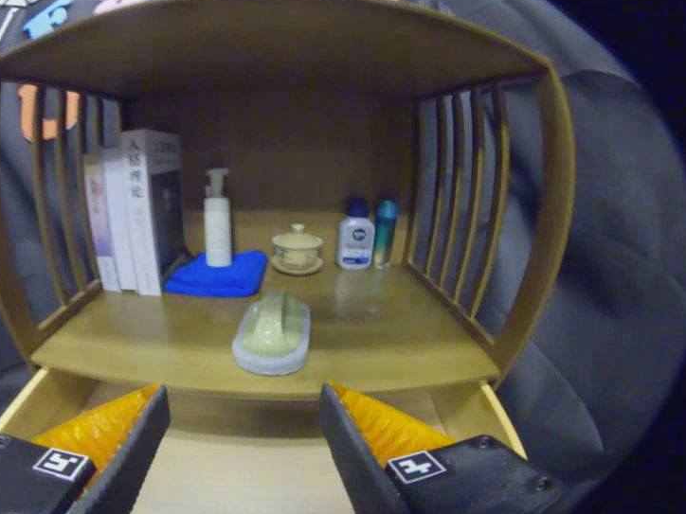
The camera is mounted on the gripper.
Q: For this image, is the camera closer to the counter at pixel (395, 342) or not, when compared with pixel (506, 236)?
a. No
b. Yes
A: b.
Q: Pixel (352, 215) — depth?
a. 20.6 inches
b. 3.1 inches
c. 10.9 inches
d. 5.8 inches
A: a.
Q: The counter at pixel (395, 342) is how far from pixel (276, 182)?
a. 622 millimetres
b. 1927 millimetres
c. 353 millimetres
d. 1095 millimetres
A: c.
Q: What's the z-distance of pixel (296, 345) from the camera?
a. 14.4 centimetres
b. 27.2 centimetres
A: b.
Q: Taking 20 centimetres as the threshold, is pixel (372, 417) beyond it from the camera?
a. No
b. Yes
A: a.
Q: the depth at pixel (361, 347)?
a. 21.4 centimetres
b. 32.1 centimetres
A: b.
